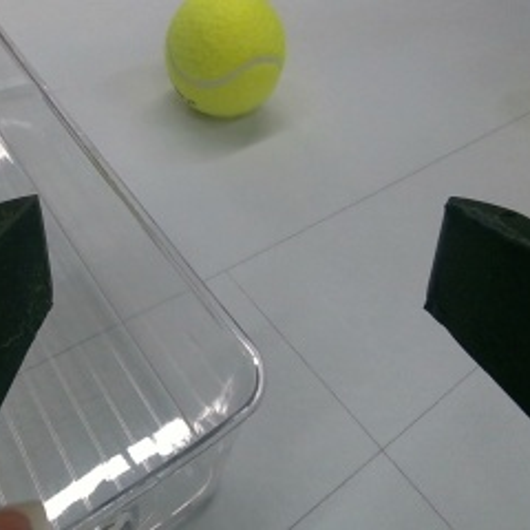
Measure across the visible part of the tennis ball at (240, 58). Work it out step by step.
Physical size ≈ 6.1 cm
Endpoints: (166, 58), (283, 58)
Size in pixels = 283 - 166 = 117 px
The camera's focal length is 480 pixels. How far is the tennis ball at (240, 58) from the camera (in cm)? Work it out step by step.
Distance from the camera = focal length · physical size / size in pixels = 480 · 6.1 / 117 = 25.0 cm
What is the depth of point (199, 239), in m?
0.218
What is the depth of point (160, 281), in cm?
20.2
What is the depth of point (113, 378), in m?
0.173
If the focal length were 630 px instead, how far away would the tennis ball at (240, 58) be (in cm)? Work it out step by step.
Distance from the camera = focal length · physical size / size in pixels = 630 · 6.1 / 117 = 32.8 cm
